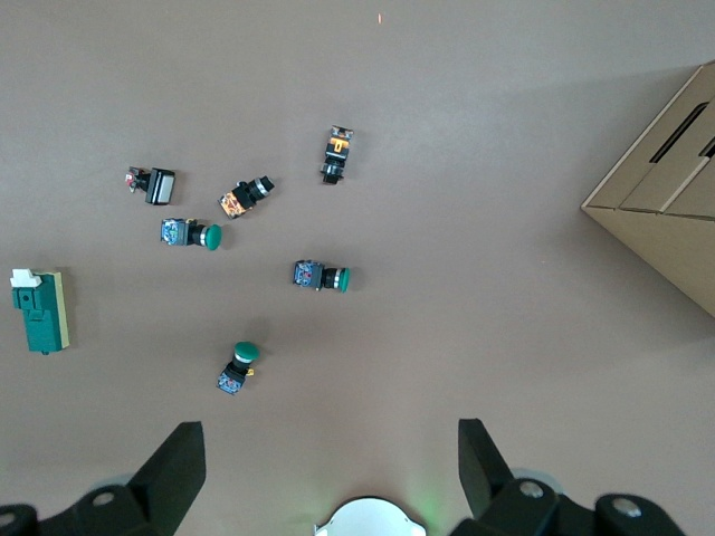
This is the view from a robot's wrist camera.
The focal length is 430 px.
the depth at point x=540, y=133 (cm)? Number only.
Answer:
60.7
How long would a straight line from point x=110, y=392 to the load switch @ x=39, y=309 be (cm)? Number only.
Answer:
16.9
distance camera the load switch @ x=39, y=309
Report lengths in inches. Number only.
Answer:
24.7
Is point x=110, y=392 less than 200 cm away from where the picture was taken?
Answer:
yes
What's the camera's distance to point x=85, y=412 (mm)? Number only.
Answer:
705
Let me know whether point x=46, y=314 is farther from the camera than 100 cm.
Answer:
no
